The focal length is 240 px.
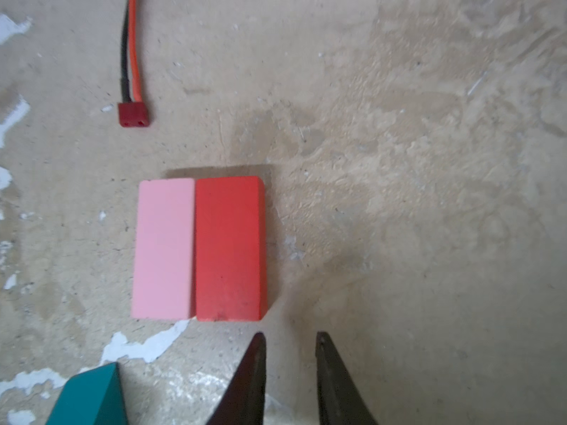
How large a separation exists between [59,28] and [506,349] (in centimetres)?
29.5

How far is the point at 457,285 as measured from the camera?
10.5 centimetres

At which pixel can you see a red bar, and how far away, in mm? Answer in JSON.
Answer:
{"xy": [230, 250], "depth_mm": 107}

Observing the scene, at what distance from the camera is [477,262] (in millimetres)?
104

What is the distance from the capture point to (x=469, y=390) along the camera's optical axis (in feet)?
0.327

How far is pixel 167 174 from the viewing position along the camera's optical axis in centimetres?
13.3

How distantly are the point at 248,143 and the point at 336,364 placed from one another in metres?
0.101

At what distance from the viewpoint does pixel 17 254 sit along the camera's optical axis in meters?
0.142

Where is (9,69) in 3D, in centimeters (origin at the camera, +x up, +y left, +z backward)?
(8.7, 17.6, -15.9)

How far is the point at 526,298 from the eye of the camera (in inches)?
3.94

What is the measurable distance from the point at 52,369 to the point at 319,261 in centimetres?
15.1

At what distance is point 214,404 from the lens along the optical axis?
0.115 meters

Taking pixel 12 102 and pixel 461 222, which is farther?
pixel 12 102

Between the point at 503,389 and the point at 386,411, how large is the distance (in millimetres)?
49

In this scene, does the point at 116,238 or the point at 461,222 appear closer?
the point at 461,222

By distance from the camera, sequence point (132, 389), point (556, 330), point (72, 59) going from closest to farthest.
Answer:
point (556, 330) < point (132, 389) < point (72, 59)

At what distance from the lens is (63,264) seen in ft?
0.447

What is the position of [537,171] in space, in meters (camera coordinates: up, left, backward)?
(0.018, -0.115, -0.105)

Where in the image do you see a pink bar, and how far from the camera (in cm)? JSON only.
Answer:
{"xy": [163, 250], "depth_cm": 11.1}
